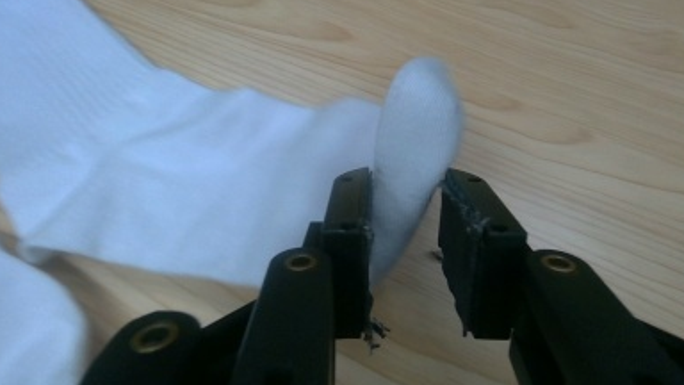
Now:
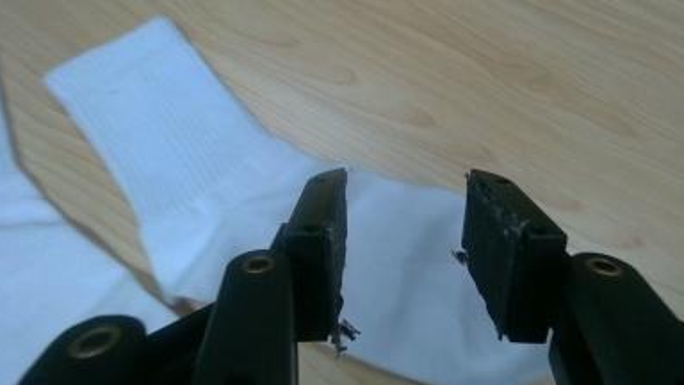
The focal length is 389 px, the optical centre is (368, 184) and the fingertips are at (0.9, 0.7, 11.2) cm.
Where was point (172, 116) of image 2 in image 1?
[37, 57]
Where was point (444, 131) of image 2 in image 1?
[361, 43]
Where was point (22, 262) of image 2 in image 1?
out of view
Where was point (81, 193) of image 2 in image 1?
out of view
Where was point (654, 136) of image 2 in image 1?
[594, 25]
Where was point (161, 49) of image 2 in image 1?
out of view
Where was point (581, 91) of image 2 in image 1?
out of view
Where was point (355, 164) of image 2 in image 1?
[261, 89]
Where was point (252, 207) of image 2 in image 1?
[136, 149]
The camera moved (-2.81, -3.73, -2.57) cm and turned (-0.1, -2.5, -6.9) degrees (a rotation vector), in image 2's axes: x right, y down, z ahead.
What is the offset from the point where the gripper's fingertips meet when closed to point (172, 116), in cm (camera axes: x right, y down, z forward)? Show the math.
Same point in image 1: (37, 57)
Lens distortion: small
Without the rotation = (37, 57) rotated by (0.1, 2.5, 6.9) degrees = (82, 24)
Shift in y = 24 − 116 = -92 px
Pixels from centre = 24 − 184 = -160 px
Depth = (focal length × move down − pixels from centre × move ahead) ÷ shift = (389 × (-3.73) − (-160) × (-2.57)) ÷ (-92) = (-1450.97 − 411.2) ÷ (-92) = -1862.17 ÷ (-92) = 20.2 cm
Right of the camera = (x − centre x) × depth ÷ focal length = (172 − 368) × 20.2 ÷ 389 = -10.2 cm
Down from the camera = (y − centre y) × depth ÷ focal length = (116 − 184) × 20.2 ÷ 389 = -3.5 cm
Offset = (right, down, depth) − fingertips = (-10.2, -3.5, 20.2) − (0.9, 0.7, 11.2) = (-11.1, -4.2, 9.0) cm
Would closing now pinch that exact spot? no
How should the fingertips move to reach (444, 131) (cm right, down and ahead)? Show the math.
Same point in image 1: (361, 43)
Lens distortion: small
Without the rotation = (361, 43) rotated by (0.1, 2.5, 6.9) degrees = (395, 43)
Shift in y = 43 − 131 = -88 px
Pixels from centre = 43 − 184 = -141 px
Depth = (focal length × move down − pixels from centre × move ahead) ÷ shift = (389 × (-3.73) − (-141) × (-2.57)) ÷ (-88) = (-1450.97 − 362.37) ÷ (-88) = -1813.34 ÷ (-88) = 20.6 cm
Right of the camera = (x − centre x) × depth ÷ focal length = (444 − 368) × 20.6 ÷ 389 = 4.0 cm
Down from the camera = (y − centre y) × depth ÷ focal length = (131 − 184) × 20.6 ÷ 389 = -2.8 cm
Offset = (right, down, depth) − fingertips = (4.0, -2.8, 20.6) − (0.9, 0.7, 11.2) = (3.1, -3.5, 9.4) cm
Would closing now pinch that exact spot? no
